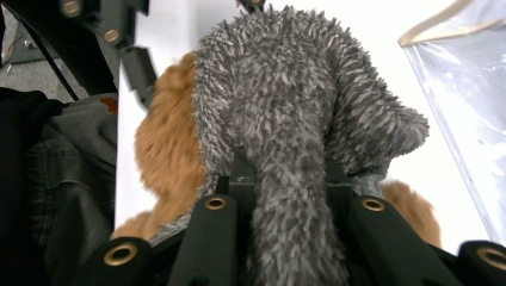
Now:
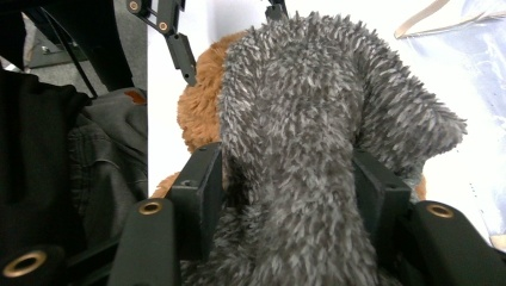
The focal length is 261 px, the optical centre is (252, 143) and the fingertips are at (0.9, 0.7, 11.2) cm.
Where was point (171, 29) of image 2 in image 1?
[123, 39]
